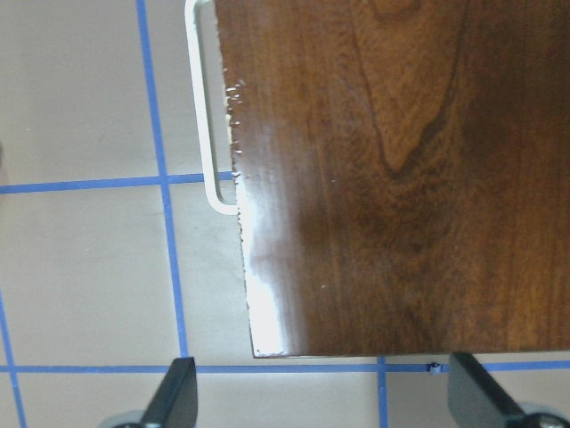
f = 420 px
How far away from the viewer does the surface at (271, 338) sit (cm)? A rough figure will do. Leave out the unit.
27
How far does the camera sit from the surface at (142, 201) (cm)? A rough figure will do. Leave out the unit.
49
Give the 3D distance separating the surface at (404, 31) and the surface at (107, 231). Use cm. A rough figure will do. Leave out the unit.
42
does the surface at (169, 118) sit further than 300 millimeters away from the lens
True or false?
True.
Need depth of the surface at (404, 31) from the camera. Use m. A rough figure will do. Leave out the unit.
0.23
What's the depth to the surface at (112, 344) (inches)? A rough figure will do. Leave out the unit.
21
